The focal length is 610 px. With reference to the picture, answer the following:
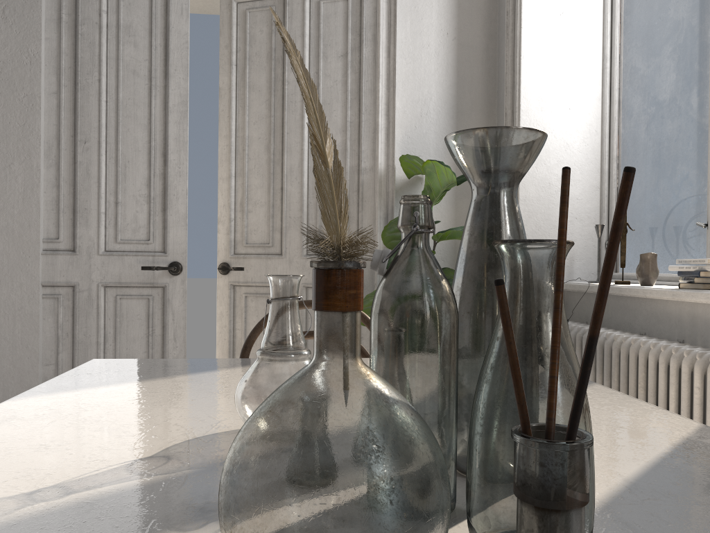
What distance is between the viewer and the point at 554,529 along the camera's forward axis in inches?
9.7

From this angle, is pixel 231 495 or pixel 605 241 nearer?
pixel 231 495

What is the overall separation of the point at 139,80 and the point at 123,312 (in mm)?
1310

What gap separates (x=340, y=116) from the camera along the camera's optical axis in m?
3.67

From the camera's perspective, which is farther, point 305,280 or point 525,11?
point 305,280

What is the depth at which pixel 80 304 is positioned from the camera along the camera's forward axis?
11.2 ft

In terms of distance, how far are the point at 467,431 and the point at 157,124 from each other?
3237 millimetres

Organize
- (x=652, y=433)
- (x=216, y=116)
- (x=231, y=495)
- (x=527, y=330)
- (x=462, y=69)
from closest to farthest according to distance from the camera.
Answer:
(x=231, y=495) < (x=527, y=330) < (x=652, y=433) < (x=462, y=69) < (x=216, y=116)

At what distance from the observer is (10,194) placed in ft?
11.0

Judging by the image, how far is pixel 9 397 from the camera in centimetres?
338

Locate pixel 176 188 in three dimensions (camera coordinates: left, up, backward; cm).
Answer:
(101, 47, -348)

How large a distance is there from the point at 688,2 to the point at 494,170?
8.61 feet

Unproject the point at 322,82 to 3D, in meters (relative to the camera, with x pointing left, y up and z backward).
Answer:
(0.19, 1.14, -3.70)

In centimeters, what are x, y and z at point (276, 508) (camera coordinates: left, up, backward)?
(4, -14, -35)

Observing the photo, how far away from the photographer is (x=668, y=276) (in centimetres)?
278

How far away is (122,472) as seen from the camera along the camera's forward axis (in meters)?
0.68

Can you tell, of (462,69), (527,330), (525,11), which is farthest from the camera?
(462,69)

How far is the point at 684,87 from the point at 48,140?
3240 mm

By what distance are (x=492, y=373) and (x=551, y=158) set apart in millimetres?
3062

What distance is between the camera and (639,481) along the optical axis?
2.22 feet

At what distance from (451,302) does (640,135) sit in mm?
2892

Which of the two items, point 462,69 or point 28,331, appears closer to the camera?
point 28,331

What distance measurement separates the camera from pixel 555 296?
0.94 feet
